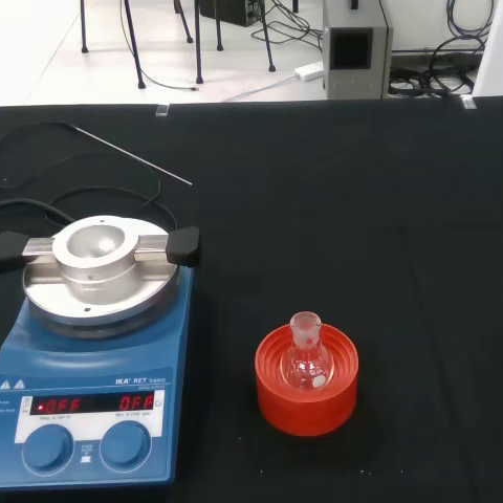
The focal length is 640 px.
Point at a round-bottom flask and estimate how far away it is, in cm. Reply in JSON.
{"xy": [308, 363], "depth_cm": 56.3}
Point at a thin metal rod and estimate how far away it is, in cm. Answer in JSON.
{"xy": [153, 166], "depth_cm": 90.3}
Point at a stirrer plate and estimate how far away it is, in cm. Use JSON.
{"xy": [85, 403], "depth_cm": 53.8}
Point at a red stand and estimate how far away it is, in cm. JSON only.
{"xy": [305, 396], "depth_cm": 55.2}
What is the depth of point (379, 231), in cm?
79.5
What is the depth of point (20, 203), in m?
0.83
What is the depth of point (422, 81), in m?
2.84
